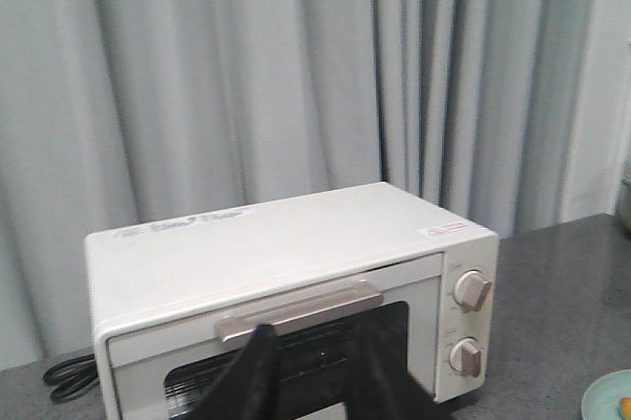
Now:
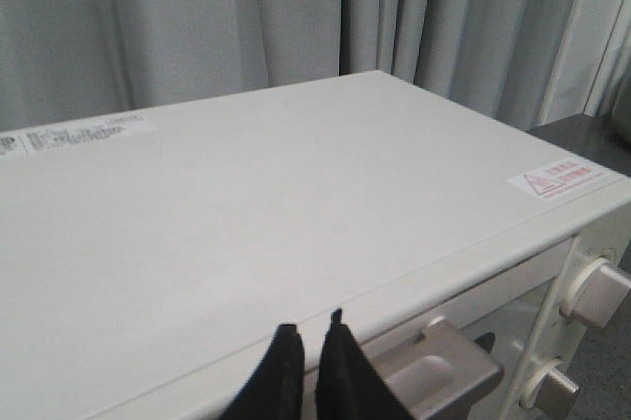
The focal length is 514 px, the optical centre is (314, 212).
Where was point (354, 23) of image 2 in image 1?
[388, 155]
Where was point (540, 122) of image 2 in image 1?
[562, 219]
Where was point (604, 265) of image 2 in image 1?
[474, 273]
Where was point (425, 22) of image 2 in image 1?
[444, 151]
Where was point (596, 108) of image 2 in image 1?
[614, 208]
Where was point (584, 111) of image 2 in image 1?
[605, 211]
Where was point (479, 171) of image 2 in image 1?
[407, 227]
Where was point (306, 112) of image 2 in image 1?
[331, 204]
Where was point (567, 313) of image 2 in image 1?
[459, 301]
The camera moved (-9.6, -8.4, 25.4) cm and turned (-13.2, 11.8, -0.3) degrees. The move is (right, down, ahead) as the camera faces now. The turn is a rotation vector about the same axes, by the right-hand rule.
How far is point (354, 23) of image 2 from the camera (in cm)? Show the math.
In image 1: (388, 155)
Lens distortion: small
With the camera's turn undone = (388, 155) rotated by (13.2, -11.8, 0.3) degrees = (283, 30)
Shift in x = 283 − 354 = -71 px
Pixels from centre = 283 − 314 = -31 px
Depth = (focal length × move right − pixels from centre × move ahead) ÷ shift = (514 × (-9.6) − (-31) × 25.4) ÷ (-71) = (-4934.4 − (-787.4)) ÷ (-71) = -4147 ÷ (-71) = 58.4 cm
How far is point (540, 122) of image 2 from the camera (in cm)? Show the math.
In image 1: (562, 219)
Lens distortion: small
With the camera's turn undone = (562, 219) rotated by (13.2, -11.8, 0.3) degrees = (446, 103)
Shift in x = 446 − 540 = -94 px
Pixels from centre = 446 − 314 = 132 px
Depth = (focal length × move right − pixels from centre × move ahead) ÷ shift = (514 × (-9.6) − 132 × 25.4) ÷ (-94) = (-4934.4 − 3352.8) ÷ (-94) = -8287.2 ÷ (-94) = 88.2 cm
